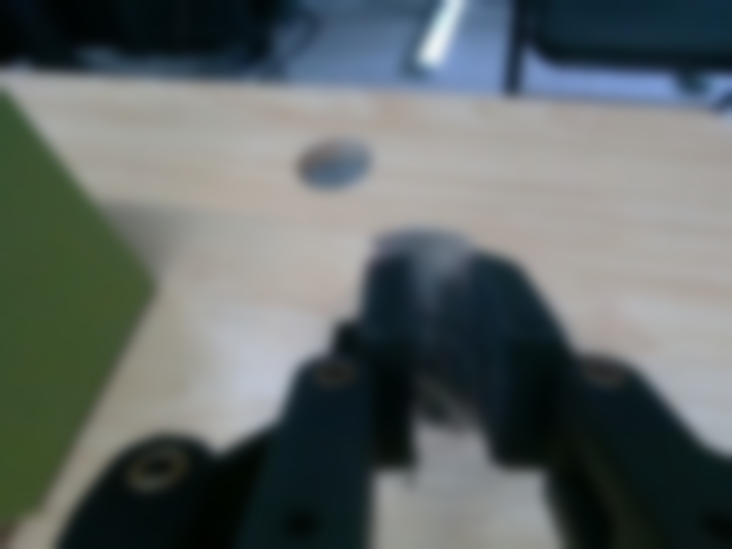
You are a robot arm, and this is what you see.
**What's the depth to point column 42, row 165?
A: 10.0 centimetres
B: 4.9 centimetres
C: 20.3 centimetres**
C

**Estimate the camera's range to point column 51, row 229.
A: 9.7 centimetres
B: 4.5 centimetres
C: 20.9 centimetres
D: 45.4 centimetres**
C

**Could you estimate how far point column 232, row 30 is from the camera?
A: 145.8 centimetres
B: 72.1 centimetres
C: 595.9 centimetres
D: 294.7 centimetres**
A

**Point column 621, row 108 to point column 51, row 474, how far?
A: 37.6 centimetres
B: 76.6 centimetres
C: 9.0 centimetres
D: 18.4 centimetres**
A

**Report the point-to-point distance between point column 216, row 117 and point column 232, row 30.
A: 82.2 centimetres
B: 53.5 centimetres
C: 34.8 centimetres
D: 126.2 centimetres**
D

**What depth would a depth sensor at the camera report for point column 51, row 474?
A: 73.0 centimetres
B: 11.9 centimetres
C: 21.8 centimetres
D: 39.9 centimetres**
C

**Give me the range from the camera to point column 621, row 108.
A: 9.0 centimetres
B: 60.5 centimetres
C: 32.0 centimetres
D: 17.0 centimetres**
C

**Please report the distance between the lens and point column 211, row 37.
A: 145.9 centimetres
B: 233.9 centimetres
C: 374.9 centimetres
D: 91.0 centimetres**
A

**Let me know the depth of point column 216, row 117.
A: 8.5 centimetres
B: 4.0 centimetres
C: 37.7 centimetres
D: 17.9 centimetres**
C

